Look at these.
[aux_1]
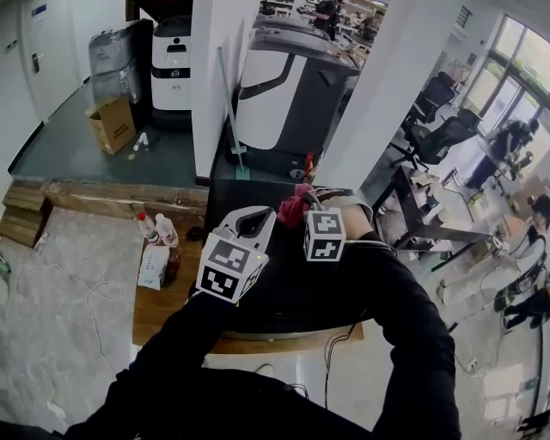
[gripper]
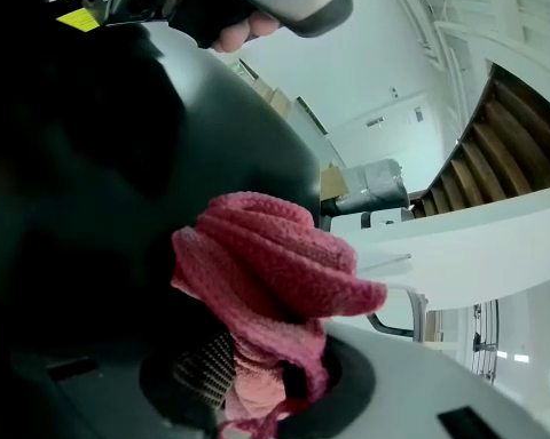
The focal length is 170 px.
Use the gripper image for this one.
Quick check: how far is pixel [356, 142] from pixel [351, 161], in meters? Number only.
0.52
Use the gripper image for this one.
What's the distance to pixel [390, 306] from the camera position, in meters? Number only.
0.86
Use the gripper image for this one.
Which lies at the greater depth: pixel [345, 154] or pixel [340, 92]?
pixel [345, 154]
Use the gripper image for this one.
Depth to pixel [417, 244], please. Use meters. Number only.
0.76
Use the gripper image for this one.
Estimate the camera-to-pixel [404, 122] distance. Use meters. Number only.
2.65
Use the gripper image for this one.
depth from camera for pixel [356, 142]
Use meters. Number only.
3.34
